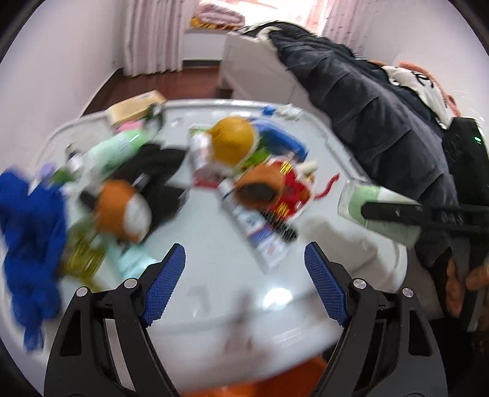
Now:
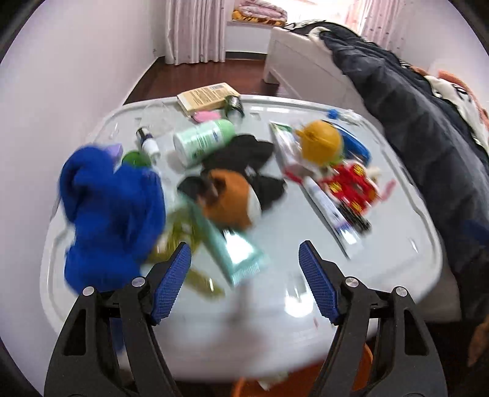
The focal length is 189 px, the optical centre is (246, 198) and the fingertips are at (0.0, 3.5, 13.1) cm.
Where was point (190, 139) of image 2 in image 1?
[99, 153]
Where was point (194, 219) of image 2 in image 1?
[97, 233]
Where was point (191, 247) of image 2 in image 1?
[93, 260]
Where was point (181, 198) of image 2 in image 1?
[84, 212]
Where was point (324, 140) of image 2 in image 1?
[231, 137]
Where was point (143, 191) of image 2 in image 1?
[52, 208]
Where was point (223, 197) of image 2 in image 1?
[100, 210]
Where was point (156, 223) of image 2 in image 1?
[61, 238]
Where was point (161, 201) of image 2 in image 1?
[66, 216]
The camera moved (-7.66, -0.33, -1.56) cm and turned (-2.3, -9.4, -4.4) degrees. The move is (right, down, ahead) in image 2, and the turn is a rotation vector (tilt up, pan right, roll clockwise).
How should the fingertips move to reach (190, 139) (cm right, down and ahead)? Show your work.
Match in image 1: (99, 153)
Lens distortion: too large to triangulate
Depth by eye ≈ 21.6 cm
Right of the camera ≈ -6.8 cm
Down from the camera ≈ -7.3 cm
From the fingertips = (right, down, depth) - fingertips = (-6.8, -7.3, 21.6) - (0.0, 3.5, 13.1) = (-6.8, -10.8, 8.5) cm
If I closed now, would that point be between the fingertips? no
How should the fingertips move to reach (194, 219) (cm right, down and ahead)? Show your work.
Match in image 1: (97, 233)
Lens distortion: too large to triangulate
Depth by eye ≈ 17.7 cm
Right of the camera = (x - centre x) * depth / focal length = (194 - 246) * 17.7 / 189 = -4.9 cm
Down from the camera = (y - centre y) * depth / focal length = (219 - 198) * 17.7 / 189 = 2.0 cm
From the fingertips = (right, down, depth) - fingertips = (-4.9, 2.0, 17.7) - (0.0, 3.5, 13.1) = (-4.9, -1.5, 4.6) cm
If I closed now, would that point be between the fingertips? no
